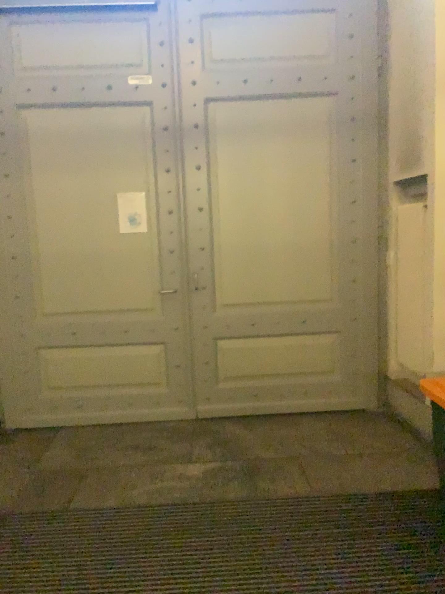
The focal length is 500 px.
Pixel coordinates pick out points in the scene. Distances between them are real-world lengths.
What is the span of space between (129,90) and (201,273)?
1468 millimetres

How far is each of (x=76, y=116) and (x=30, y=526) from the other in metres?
2.78

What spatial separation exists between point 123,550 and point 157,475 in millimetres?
685

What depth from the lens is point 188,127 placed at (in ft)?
12.3

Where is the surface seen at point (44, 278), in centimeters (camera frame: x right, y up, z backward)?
(-138, 9, -387)

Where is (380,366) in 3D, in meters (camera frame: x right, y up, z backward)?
(1.27, -0.61, -3.98)

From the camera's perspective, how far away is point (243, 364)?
3.99 metres

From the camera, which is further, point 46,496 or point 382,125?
point 382,125

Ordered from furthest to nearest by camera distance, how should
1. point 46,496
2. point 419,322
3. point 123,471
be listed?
point 419,322, point 123,471, point 46,496

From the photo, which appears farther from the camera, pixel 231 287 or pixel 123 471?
pixel 231 287

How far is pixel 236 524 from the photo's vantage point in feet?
8.34

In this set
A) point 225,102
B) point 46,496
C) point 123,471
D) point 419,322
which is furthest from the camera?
point 225,102

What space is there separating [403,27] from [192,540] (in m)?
3.61

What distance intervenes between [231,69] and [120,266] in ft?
5.60

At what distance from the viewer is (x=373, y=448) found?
3.31 metres

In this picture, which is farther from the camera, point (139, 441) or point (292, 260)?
point (292, 260)

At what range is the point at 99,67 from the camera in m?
3.69

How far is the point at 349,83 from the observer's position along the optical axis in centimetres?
374

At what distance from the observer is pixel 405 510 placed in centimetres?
260

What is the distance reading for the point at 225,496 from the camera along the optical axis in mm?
2799

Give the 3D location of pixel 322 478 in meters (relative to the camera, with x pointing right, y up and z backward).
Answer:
(0.60, -1.11, -2.95)

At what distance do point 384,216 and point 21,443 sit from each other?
322cm

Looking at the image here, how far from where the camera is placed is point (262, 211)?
12.6 ft
